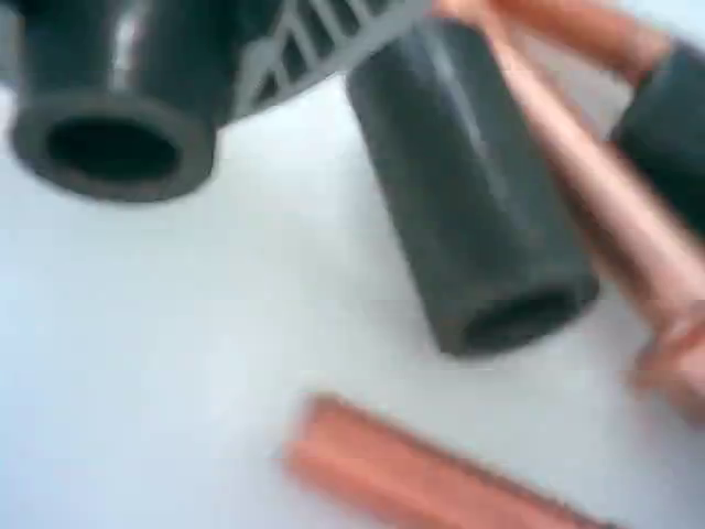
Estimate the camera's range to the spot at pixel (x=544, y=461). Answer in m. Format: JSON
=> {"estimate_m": 0.188}
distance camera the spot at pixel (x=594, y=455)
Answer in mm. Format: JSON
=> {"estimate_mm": 186}
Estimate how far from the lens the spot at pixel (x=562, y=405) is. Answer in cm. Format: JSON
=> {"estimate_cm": 17.7}
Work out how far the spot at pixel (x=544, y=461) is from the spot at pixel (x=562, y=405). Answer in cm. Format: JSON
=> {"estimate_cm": 2.7}
